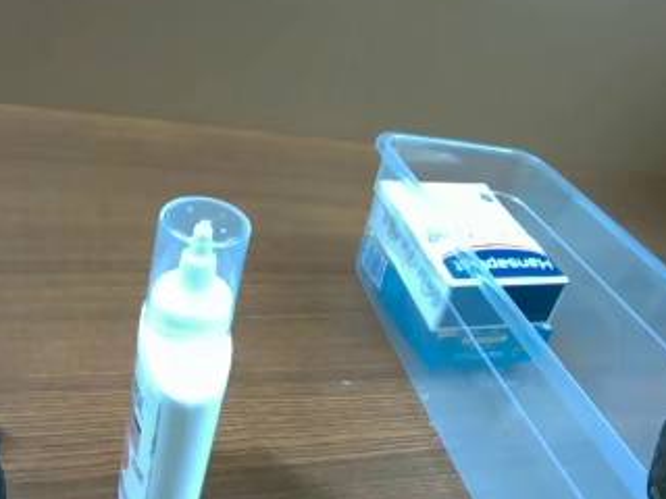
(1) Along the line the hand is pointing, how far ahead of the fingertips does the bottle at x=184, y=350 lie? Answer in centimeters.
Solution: I'd say 10.3cm.
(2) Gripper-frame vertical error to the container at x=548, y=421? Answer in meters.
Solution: Go 0.122m down.
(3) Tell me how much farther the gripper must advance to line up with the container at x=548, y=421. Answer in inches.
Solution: 5.4in forward.
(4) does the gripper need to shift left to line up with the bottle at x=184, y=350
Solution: Yes.
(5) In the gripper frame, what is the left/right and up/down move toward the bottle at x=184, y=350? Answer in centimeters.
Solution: You'd move 4.6cm to the left and 6.1cm down.
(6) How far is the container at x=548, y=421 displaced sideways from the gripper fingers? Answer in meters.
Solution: Probably 0.088m to the right.
